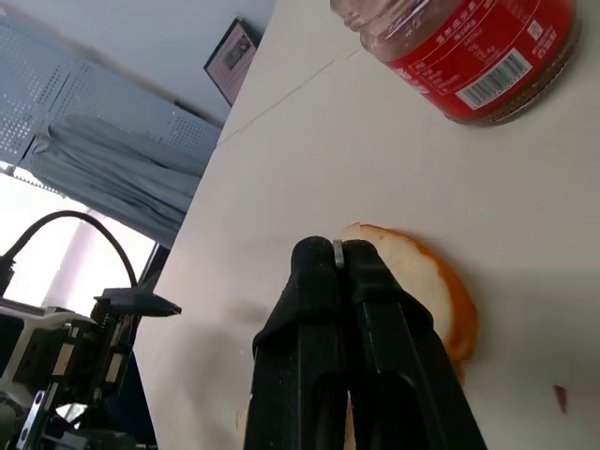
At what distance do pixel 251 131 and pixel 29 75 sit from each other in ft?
4.332

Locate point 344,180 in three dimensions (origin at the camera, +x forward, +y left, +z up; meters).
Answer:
(0.263, -0.035, 0.031)

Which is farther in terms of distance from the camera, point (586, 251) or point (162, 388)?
point (162, 388)

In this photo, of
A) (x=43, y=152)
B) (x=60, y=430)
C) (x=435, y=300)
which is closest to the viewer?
(x=435, y=300)

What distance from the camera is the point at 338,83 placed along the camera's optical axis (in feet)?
1.107

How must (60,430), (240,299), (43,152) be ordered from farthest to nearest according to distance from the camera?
(43,152) > (240,299) > (60,430)

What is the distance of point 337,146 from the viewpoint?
29.1 cm

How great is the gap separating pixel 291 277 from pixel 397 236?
11.0cm

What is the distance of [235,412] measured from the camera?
26.5cm

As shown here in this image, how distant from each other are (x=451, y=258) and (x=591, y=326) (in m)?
0.058

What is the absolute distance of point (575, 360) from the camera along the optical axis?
109mm

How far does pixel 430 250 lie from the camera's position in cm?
16.0

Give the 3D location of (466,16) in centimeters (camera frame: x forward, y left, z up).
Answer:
(13.0, -6.1, 7.4)

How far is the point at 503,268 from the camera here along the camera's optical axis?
5.45 inches

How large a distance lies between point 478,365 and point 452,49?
11.8 cm

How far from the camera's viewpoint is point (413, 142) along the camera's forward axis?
0.708 feet

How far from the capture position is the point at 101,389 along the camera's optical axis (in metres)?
0.284

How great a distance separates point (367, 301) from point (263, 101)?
52.0cm

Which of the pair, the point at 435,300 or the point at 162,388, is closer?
the point at 435,300

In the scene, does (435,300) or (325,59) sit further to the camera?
(325,59)

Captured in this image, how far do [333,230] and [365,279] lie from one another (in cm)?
17.7

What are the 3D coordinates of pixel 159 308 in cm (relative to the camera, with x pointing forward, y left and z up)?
(25.3, 9.3, -5.8)

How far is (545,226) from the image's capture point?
132mm
